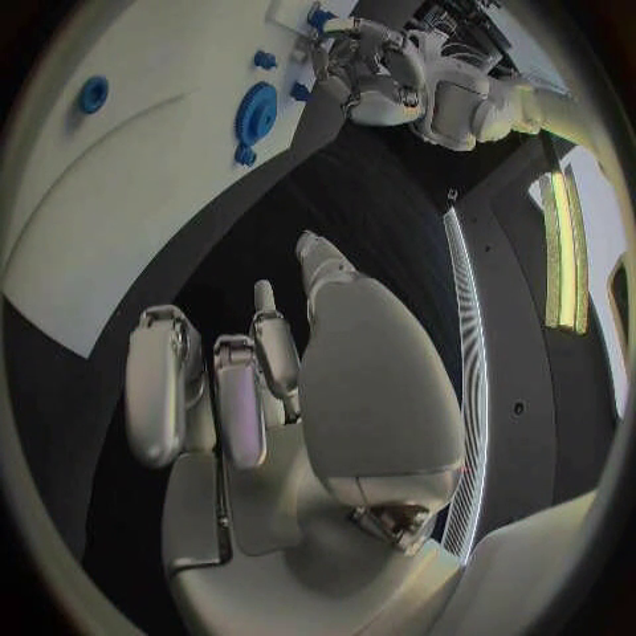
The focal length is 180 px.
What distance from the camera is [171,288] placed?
0.649ft

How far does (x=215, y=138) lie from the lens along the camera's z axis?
0.120 meters

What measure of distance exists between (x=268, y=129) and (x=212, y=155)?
0.230 feet

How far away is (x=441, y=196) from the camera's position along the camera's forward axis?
1709 millimetres

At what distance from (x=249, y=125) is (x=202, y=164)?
6.1 centimetres

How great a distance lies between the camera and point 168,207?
0.389ft

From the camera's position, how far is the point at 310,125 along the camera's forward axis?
11.99 inches

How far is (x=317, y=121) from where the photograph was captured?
0.319 m

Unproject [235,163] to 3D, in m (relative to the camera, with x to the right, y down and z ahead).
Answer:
(-0.096, -0.153, 0.175)

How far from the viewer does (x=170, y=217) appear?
12.8cm

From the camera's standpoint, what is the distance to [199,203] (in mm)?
158

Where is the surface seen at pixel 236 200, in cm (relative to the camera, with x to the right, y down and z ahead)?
(-12.5, -15.5, 25.1)

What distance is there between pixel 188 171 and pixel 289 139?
0.741 feet

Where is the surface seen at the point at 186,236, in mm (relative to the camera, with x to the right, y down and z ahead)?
(-158, -82, 179)

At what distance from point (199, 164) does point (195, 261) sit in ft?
0.449

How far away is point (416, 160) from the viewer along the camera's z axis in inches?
67.02
